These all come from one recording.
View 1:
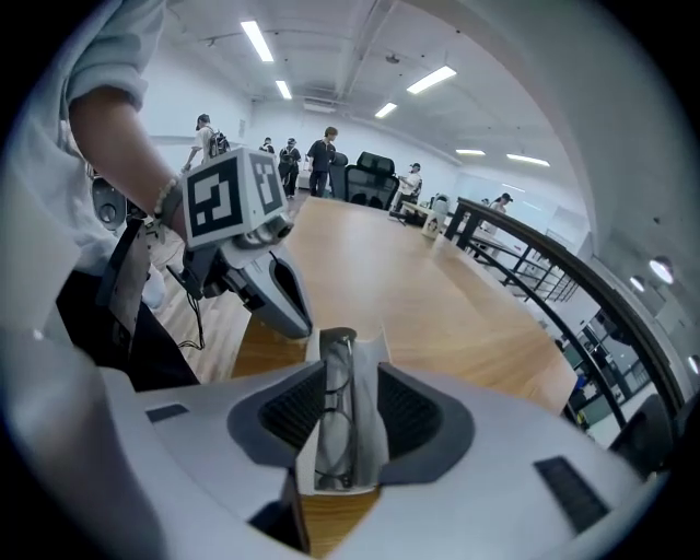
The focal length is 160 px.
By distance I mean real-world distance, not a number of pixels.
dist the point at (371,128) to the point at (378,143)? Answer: 556 millimeters
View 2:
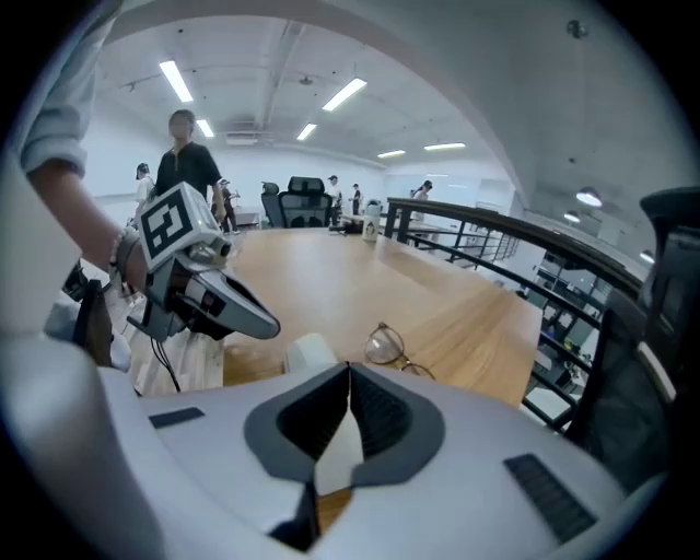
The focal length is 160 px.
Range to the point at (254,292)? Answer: 328 millimeters
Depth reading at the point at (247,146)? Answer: 3726 millimeters
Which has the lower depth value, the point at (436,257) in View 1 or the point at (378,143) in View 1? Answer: the point at (436,257) in View 1
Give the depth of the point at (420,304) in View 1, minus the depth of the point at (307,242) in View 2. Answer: -412 millimeters
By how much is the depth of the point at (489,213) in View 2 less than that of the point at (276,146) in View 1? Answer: 3179 millimeters
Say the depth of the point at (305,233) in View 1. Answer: 465 millimeters
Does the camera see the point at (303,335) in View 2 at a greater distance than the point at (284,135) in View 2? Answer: nope
